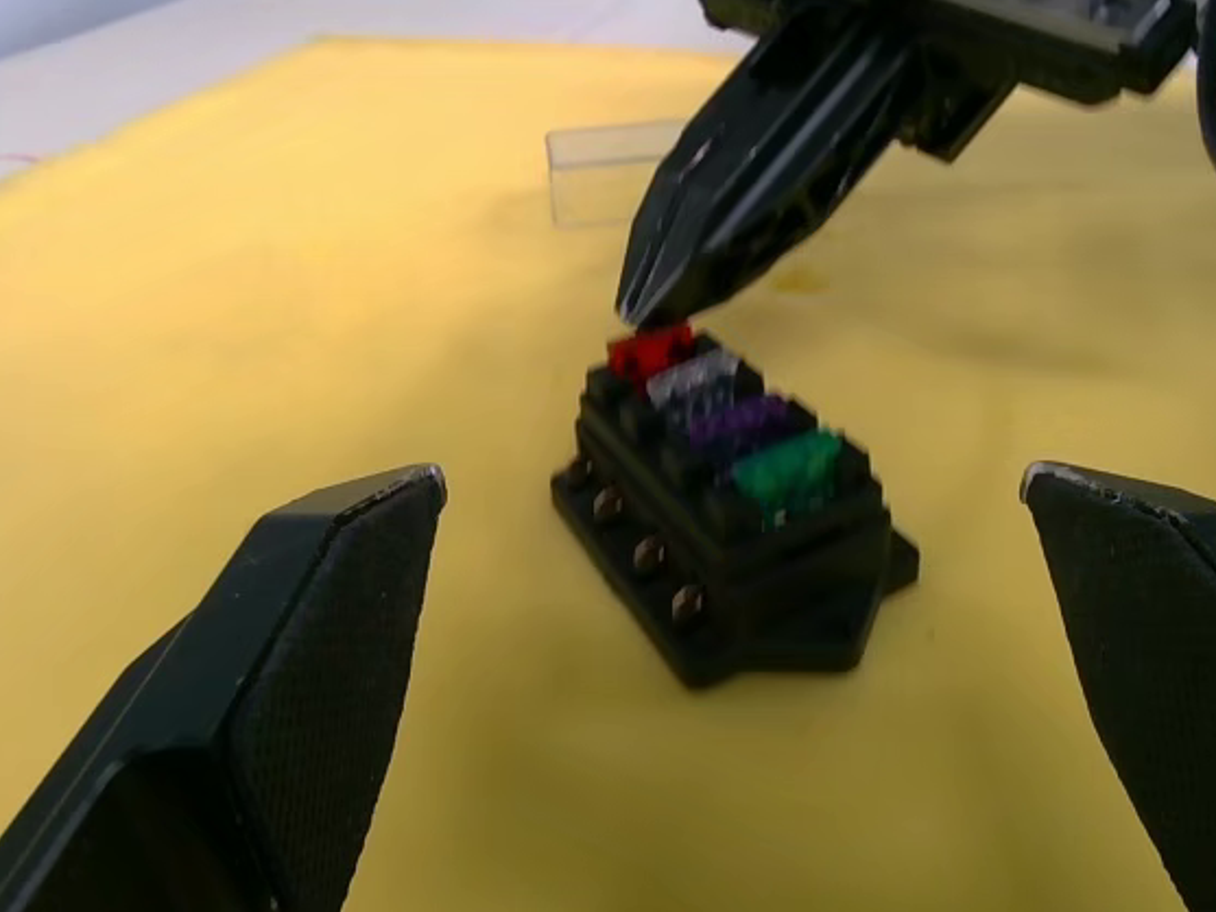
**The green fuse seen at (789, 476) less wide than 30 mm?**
Yes.

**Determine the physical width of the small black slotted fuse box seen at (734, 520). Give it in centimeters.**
5.0 cm.

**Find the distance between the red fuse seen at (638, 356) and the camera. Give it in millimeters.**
177 mm.

